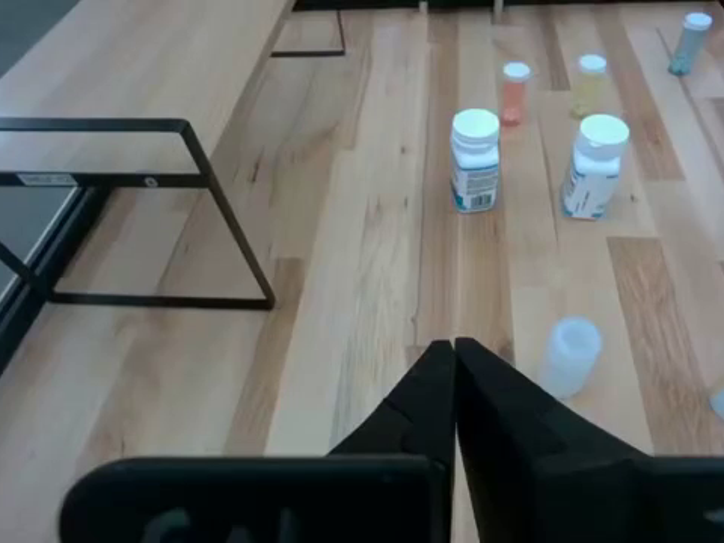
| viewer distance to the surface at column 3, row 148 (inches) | 13.1 |
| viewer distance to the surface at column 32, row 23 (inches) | 103.2 |
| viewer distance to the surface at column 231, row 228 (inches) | 13.3 |
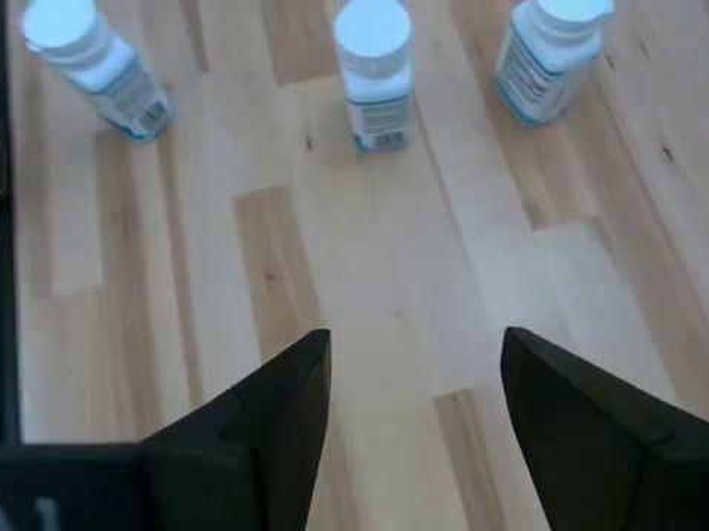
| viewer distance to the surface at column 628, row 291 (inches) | 10.8 |
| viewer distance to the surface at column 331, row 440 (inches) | 10.3 |
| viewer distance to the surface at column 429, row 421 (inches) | 10.3 |
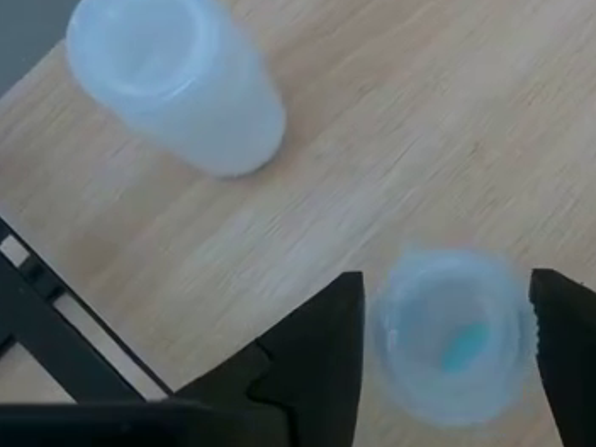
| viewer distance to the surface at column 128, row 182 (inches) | 6.8 |
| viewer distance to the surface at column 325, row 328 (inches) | 3.1 |
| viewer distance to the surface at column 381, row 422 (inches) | 6.0 |
